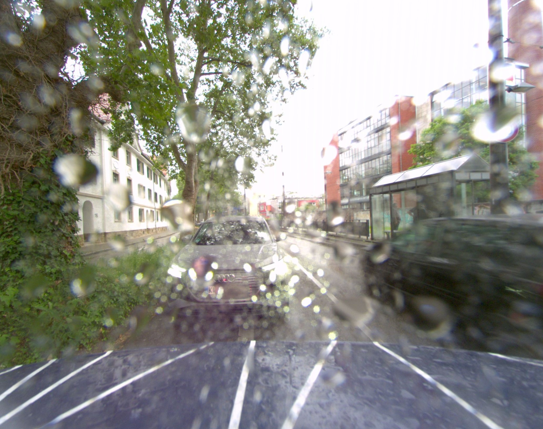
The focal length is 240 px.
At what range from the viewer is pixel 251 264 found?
3.45 metres

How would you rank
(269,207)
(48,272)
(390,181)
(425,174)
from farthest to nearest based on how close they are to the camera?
(269,207) → (390,181) → (425,174) → (48,272)

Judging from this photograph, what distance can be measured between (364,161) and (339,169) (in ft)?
23.6

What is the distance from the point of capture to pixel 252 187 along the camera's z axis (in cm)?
2262

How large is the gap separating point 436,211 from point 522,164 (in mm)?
23546

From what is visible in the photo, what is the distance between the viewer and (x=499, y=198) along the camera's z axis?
25435mm

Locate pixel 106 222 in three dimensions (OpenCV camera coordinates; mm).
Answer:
(-14001, 652, 19040)

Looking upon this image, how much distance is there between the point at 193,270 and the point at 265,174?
54.4ft

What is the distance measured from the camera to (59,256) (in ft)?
10.0

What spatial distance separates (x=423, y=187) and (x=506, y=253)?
7.59 metres

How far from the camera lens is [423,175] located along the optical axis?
9.73 meters

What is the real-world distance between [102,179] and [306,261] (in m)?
19.1

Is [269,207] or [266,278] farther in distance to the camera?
[269,207]

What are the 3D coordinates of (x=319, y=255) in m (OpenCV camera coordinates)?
(1.99, 1.75, 10.45)

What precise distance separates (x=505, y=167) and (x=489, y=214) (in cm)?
1171

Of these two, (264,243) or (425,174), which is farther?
(425,174)

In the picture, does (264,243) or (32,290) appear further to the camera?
(264,243)

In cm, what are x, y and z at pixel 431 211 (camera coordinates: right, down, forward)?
(557, -10, 895)

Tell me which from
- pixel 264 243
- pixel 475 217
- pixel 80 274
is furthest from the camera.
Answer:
pixel 475 217

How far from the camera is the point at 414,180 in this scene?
9.97 meters

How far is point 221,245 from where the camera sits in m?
5.58

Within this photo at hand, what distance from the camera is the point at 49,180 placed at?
295 centimetres

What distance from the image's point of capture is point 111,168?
20.4 metres
